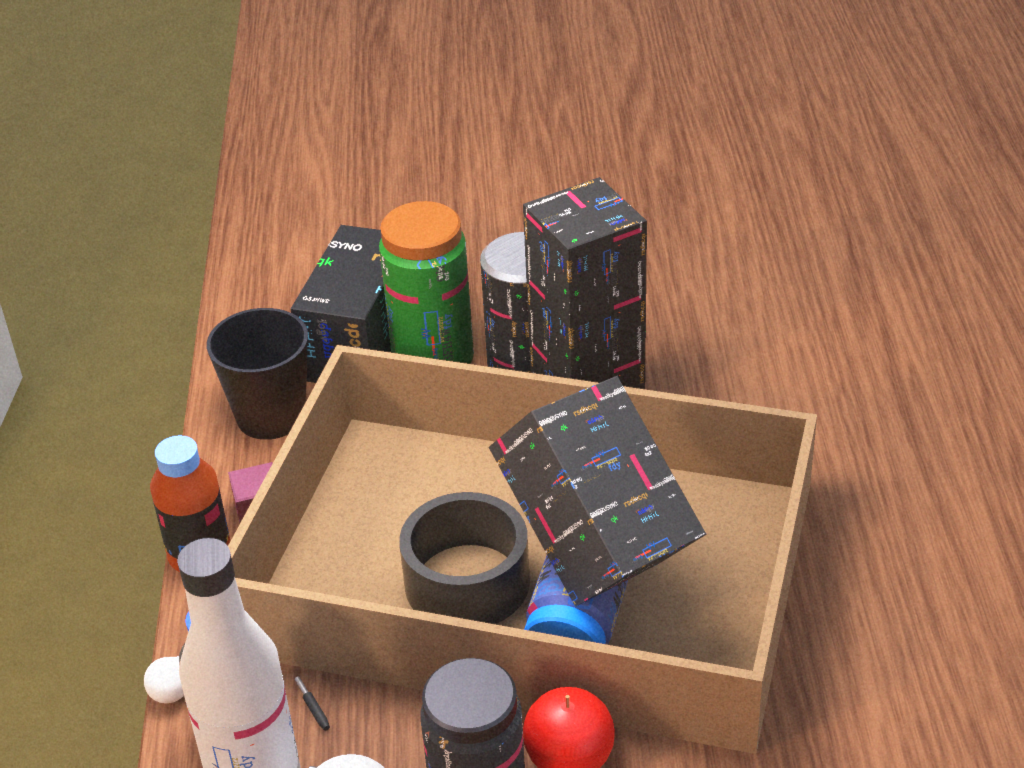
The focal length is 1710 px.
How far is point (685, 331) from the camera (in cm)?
147.4
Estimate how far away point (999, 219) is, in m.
1.58
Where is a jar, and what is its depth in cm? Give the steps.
Location: (472, 717)
Opposite edges: (420, 713), (521, 713)
Size in the image = 521 - 420 = 101 px
Physical size ≈ 6.3 cm
Distance = focal length × physical size / size in the image = 1710 × 6.3 / 101 = 106.7 cm
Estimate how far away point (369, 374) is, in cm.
136.3
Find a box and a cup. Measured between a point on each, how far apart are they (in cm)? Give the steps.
Box: pixel (586, 285), depth ≈ 127.4 cm
Cup: pixel (268, 389), depth ≈ 134.7 cm
Offset in the image plane ≈ 25.9 cm
Depth offset = 134.7 - 127.4 = 7.3 cm
Distance = √(offset in the image plane² + depth offset²) = √(25.9² + 7.3²) = 26.9 cm
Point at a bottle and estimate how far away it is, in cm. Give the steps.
Location: (186, 497)
Opposite edges: (155, 509), (220, 493)
Size in the image = √((220 - 155)² + (509 - 493)²) = 67 px
Physical size ≈ 4.8 cm
Distance = focal length × physical size / size in the image = 1710 × 4.8 / 67 = 122.5 cm
